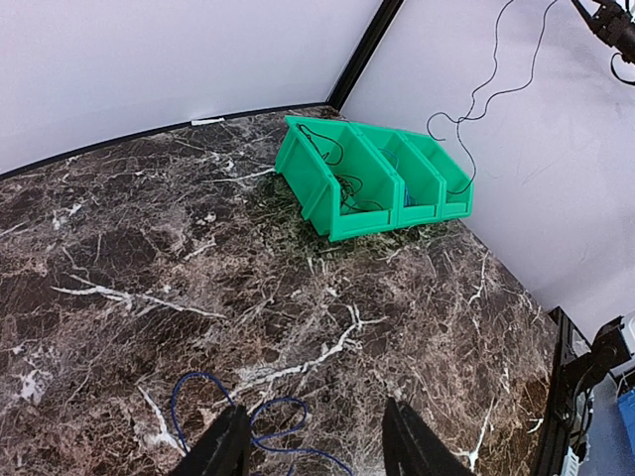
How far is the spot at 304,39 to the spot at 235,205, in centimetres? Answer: ~36.6cm
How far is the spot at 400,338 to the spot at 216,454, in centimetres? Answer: ~35.1cm
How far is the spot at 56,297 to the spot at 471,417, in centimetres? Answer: ~46.9cm
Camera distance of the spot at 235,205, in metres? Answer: ~0.412m
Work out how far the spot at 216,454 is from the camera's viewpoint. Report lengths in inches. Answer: ~2.5in
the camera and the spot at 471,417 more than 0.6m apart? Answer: nope
